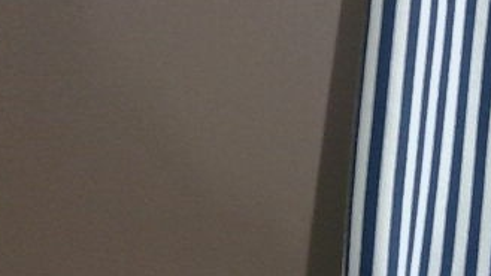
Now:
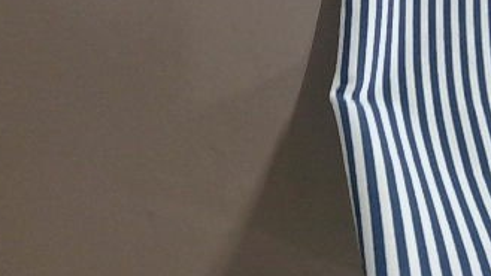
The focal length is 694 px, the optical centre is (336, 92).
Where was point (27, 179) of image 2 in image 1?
out of view
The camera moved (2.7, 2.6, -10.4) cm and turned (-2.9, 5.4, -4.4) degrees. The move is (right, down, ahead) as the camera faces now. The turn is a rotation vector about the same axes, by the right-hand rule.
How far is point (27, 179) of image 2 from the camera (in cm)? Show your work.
Same point in image 1: out of view, so can't triangulate
Depth by eye ~ 26.0 cm
